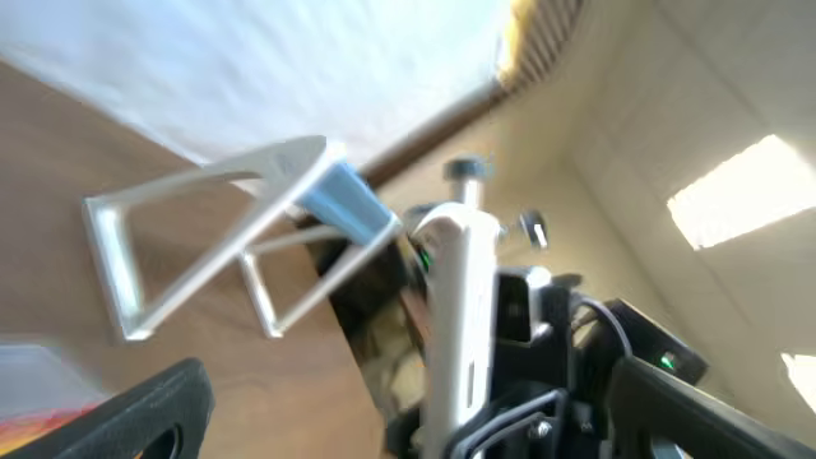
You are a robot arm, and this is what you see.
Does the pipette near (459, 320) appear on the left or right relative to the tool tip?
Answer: right
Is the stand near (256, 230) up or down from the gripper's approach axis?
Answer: down
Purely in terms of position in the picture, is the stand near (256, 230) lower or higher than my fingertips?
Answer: higher
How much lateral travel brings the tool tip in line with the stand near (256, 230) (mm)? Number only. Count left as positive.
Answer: 163
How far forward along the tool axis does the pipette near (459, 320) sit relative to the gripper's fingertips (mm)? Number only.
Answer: 83
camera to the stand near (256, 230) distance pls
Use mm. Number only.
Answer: 416
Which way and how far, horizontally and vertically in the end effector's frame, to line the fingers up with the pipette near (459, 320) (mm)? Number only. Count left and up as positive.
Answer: -22, -47
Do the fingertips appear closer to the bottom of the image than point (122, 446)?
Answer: no
